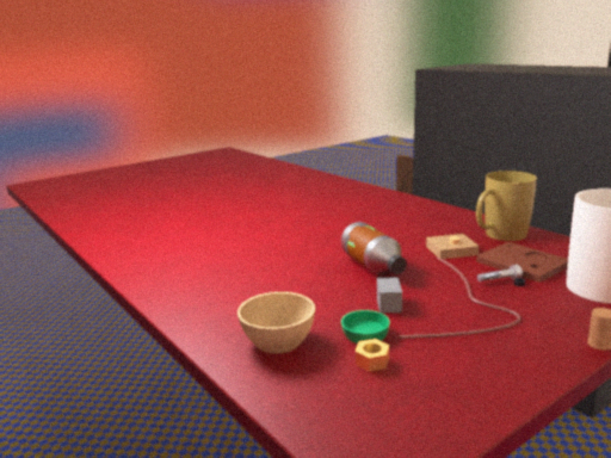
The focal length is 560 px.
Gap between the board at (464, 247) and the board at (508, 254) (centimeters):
1.6 centimetres
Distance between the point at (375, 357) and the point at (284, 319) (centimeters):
16.5 centimetres
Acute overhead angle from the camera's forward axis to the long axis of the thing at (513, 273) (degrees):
76°
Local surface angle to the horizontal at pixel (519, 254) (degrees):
1°
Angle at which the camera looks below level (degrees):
20°
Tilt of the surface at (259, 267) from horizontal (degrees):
0°
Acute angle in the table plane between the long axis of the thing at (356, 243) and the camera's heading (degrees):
23°
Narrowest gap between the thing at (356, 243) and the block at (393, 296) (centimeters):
4.1 centimetres
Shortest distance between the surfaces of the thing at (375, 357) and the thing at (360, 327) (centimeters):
1.7 centimetres
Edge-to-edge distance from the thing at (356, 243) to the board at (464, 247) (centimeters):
9.0 centimetres
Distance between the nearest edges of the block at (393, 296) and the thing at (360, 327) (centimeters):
3.2 centimetres
